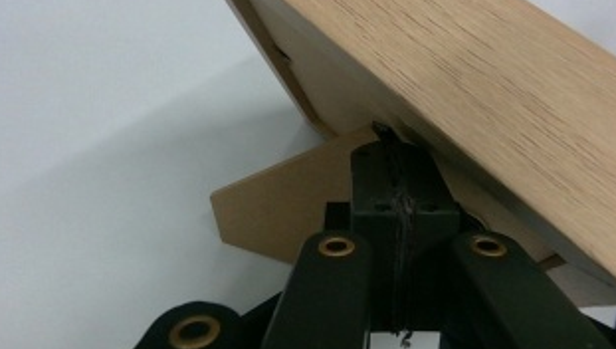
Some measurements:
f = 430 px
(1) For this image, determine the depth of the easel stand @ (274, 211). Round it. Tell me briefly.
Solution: Close to 15 cm.
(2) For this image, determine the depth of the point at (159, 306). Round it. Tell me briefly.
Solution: Close to 16 cm.
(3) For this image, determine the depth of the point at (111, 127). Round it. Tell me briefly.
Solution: Close to 20 cm.
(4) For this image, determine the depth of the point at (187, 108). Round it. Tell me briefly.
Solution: Close to 21 cm.
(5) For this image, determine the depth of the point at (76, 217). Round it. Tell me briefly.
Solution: Close to 17 cm.
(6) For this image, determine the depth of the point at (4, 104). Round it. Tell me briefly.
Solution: Close to 20 cm.
